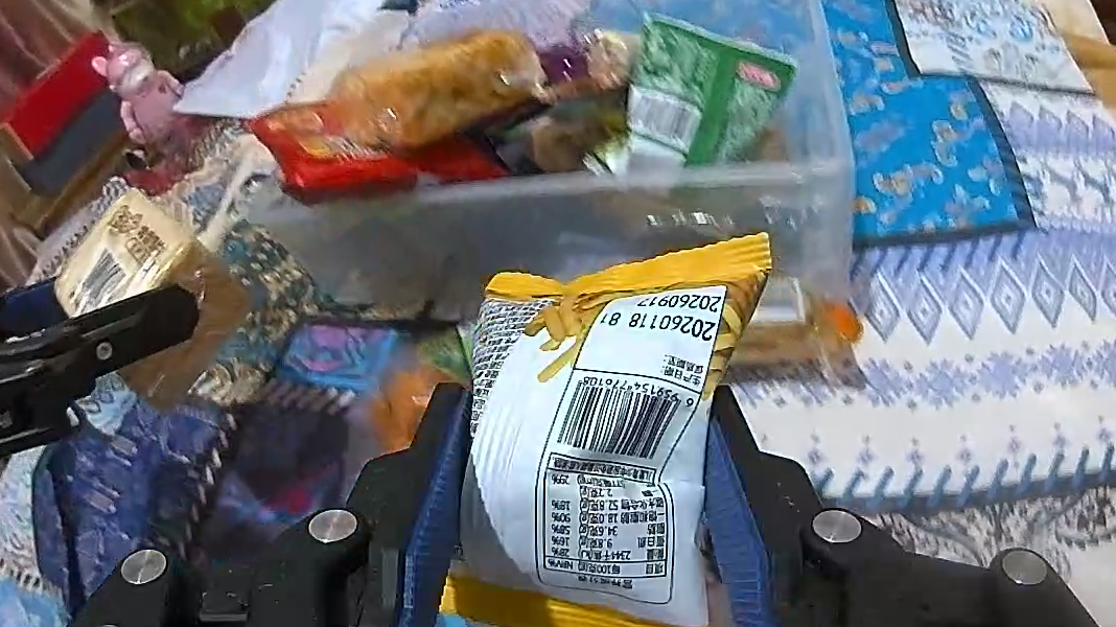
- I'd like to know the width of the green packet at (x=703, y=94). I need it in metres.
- About 0.050 m.
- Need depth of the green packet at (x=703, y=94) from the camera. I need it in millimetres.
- Close to 209 mm.
